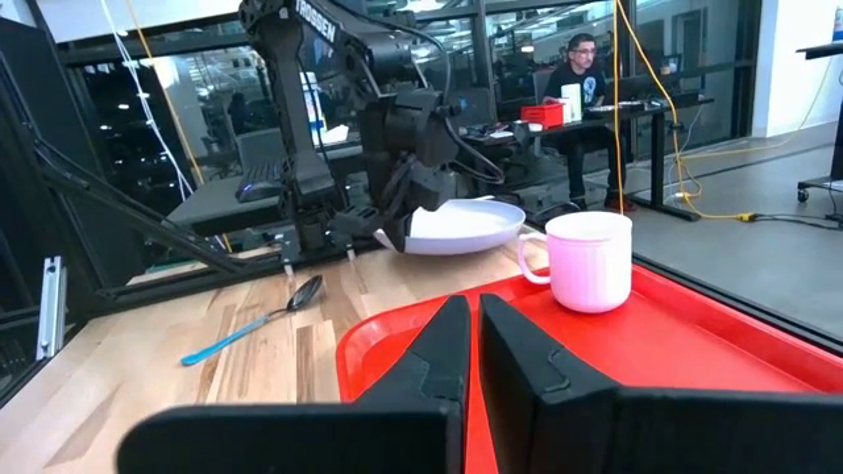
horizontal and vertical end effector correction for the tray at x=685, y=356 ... Right 21.4 centimetres and down 17.4 centimetres
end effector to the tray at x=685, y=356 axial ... 21.8 centimetres
